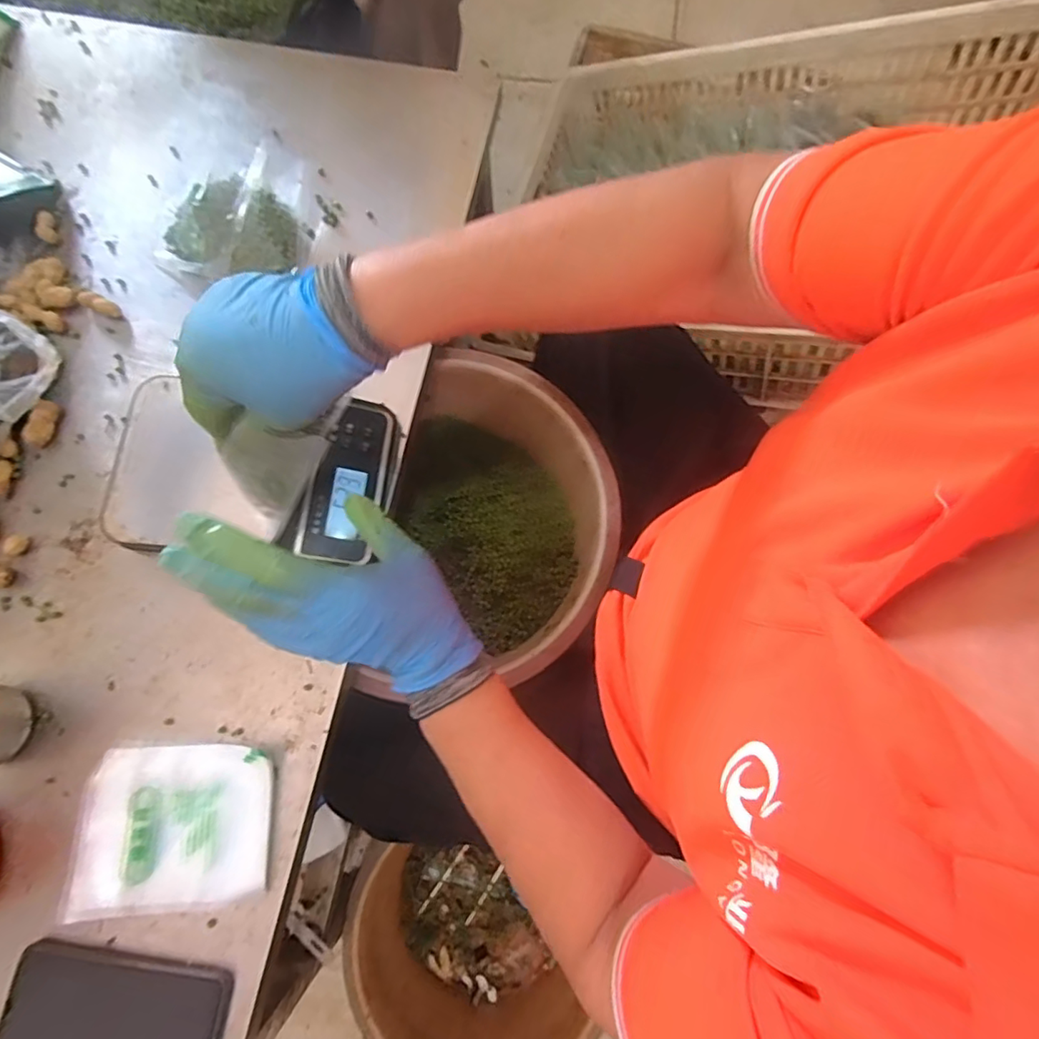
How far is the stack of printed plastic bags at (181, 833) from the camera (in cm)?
41.3
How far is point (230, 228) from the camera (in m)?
0.52
